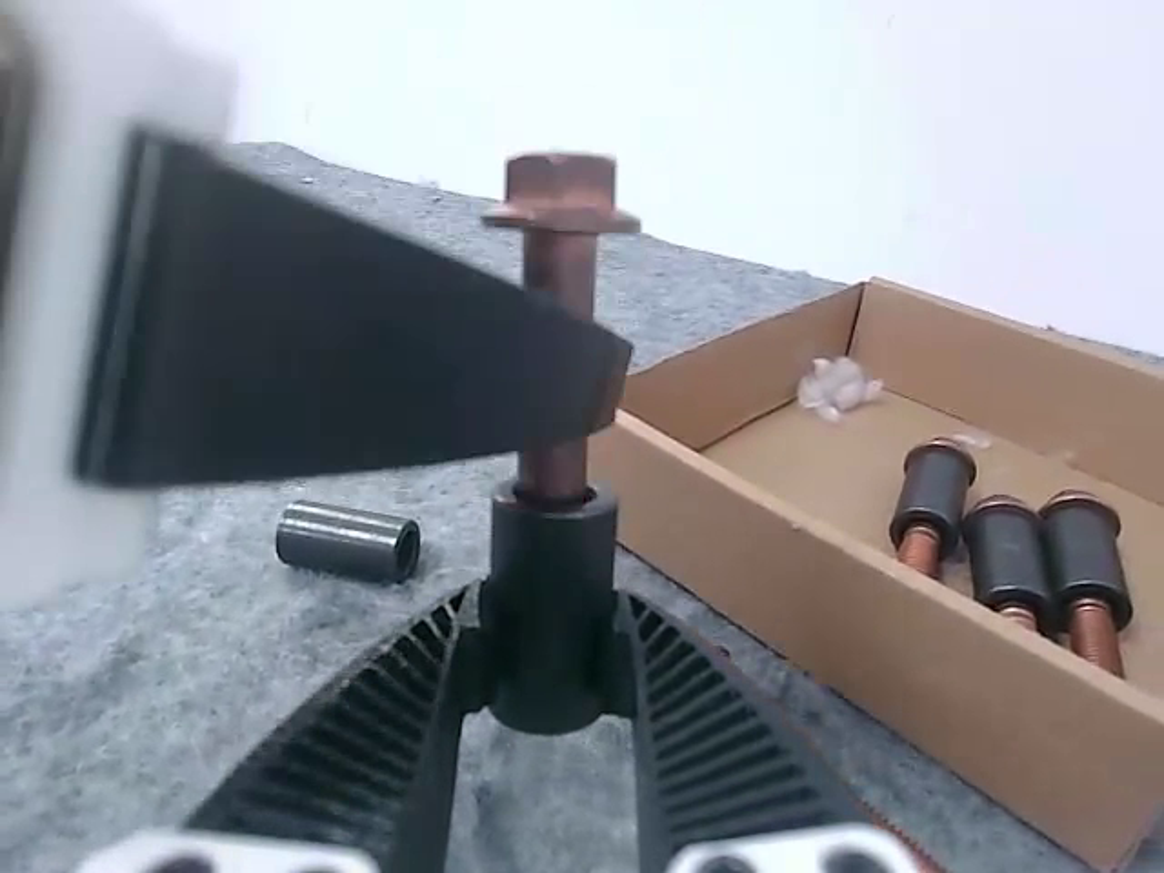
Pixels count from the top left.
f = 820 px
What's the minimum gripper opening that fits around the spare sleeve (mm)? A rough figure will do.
roughly 17 mm
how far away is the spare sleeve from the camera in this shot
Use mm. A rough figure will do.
Estimated at 206 mm.
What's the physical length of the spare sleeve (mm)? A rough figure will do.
Around 36 mm, longest side.
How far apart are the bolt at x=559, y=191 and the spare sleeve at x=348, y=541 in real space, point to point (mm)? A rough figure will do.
135 mm
